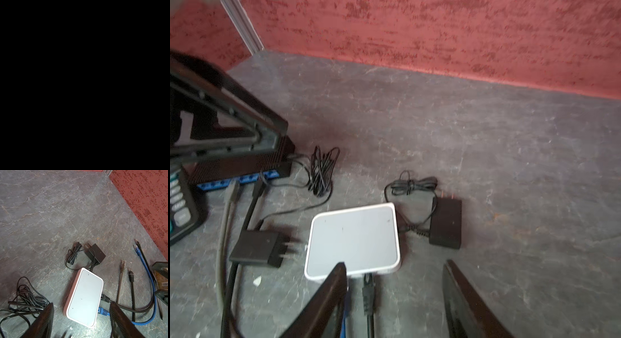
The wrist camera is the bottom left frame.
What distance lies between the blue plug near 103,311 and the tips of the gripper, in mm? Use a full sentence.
The blue plug near 103,311 sits 162 millimetres from the gripper's fingertips.
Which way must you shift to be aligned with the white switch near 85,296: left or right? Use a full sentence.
In this image, the white switch near 85,296 sits on the gripper's right.
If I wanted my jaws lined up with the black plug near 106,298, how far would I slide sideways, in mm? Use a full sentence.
The TCP must translate sideways to align with the black plug near 106,298, by 69 millimetres to the right.
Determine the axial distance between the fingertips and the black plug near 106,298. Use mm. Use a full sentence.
The black plug near 106,298 lies ahead of the gripper tips, along the gripper axis, by 117 millimetres.
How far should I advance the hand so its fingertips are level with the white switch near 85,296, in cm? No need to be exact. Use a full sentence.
In the gripper's forward direction, the gap from the tips to the white switch near 85,296 measures 9 centimetres.
